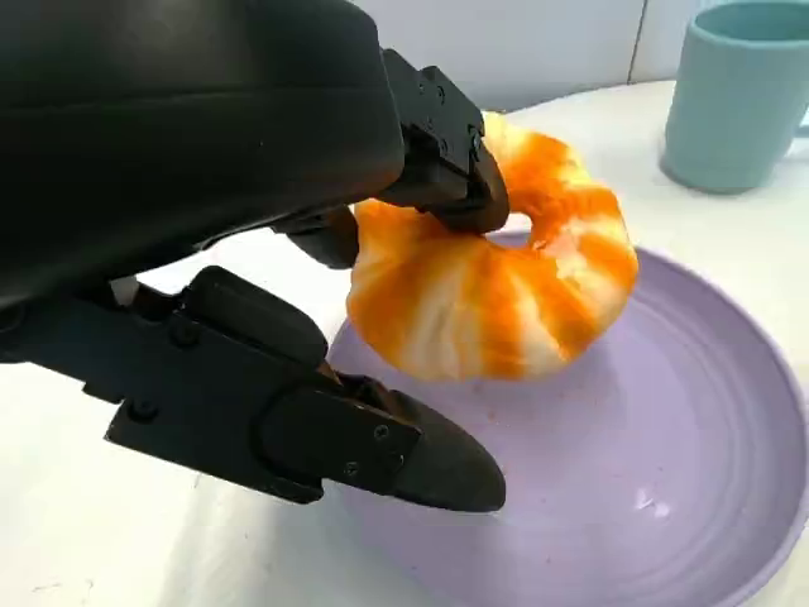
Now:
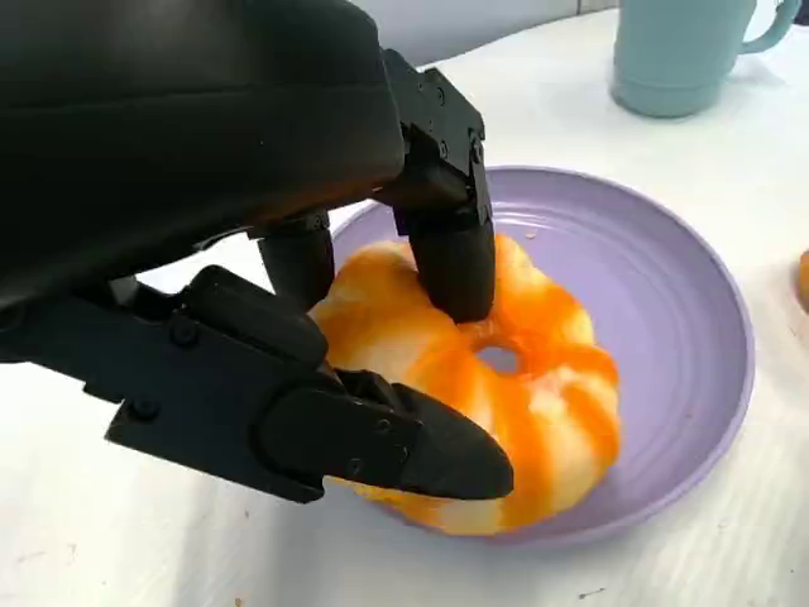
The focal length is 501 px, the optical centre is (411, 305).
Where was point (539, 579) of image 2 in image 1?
out of view
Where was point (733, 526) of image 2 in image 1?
out of view
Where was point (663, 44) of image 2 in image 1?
[718, 123]
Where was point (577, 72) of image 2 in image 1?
[626, 140]
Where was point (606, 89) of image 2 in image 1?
[655, 160]
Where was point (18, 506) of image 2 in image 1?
[39, 532]
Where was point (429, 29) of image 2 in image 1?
[481, 88]
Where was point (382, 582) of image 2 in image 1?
out of view
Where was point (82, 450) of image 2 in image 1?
[108, 480]
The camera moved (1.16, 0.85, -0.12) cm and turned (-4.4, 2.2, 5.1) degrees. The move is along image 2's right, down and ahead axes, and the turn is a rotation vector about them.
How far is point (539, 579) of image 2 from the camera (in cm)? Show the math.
Match in image 1: out of view, so can't triangulate
Estimated depth ≈ 17.3 cm
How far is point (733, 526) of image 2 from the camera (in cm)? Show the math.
Match in image 1: out of view, so can't triangulate
Estimated depth ≈ 17.5 cm
